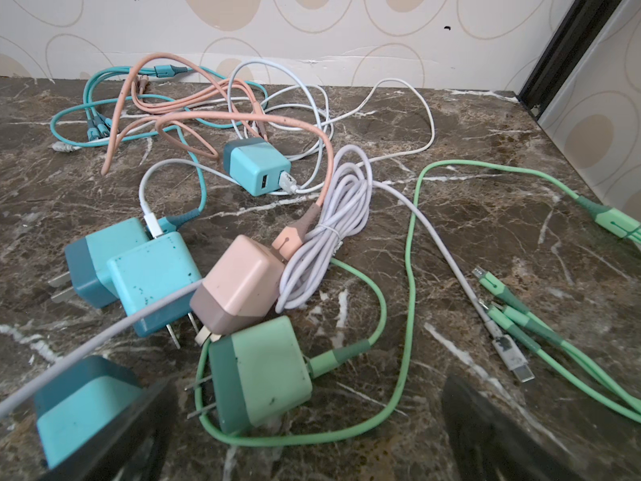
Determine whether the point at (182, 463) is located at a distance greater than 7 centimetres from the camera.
Yes.
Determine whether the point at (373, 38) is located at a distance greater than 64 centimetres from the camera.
No.
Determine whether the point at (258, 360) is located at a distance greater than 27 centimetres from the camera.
No.
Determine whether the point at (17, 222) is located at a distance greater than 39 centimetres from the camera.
No.
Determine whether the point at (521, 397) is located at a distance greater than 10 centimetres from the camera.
Yes.
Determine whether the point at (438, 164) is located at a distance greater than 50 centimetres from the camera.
No.
